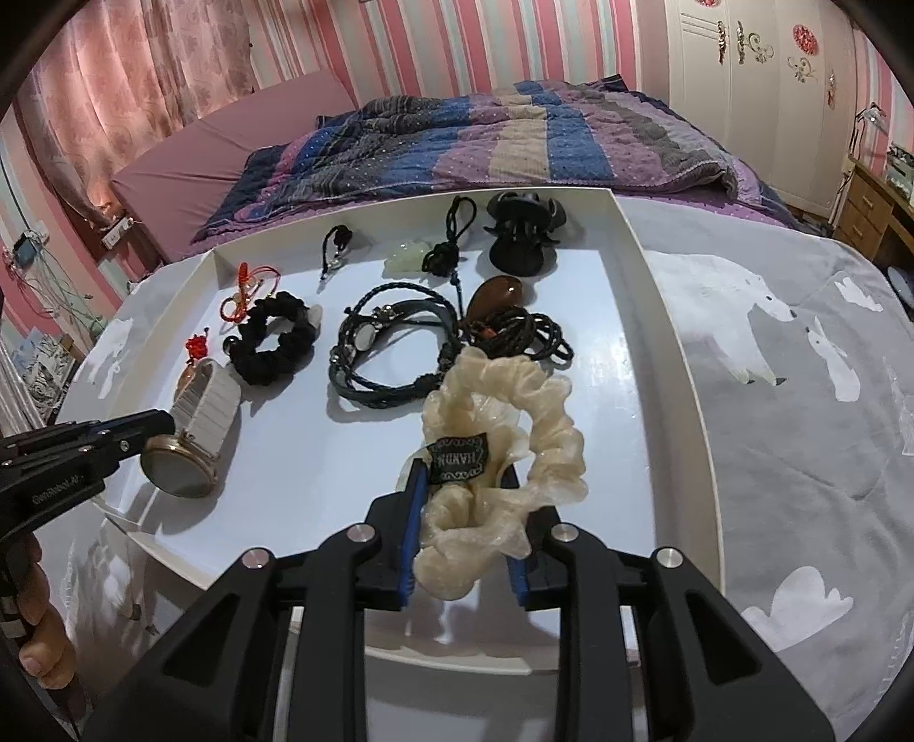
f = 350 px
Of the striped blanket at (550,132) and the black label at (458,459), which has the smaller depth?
The black label.
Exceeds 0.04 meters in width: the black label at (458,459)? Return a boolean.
False
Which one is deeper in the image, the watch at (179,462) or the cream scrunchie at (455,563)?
The watch.
